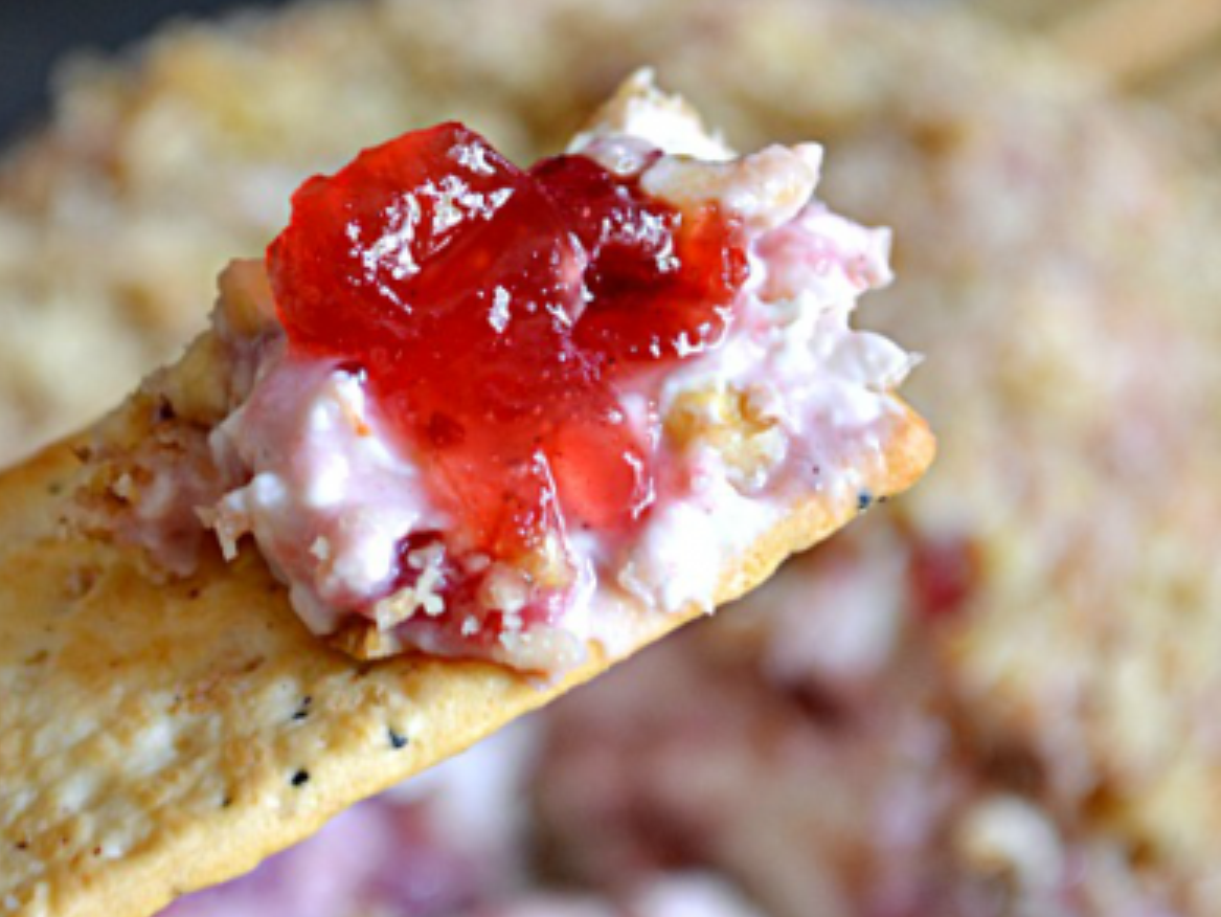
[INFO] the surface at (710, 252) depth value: 145 mm
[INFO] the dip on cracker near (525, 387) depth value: 143 mm
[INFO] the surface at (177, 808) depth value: 140 mm
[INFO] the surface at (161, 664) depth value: 147 mm
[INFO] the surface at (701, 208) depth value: 145 mm
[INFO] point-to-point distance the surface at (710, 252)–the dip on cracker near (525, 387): 11 mm
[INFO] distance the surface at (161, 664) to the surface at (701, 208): 32 mm
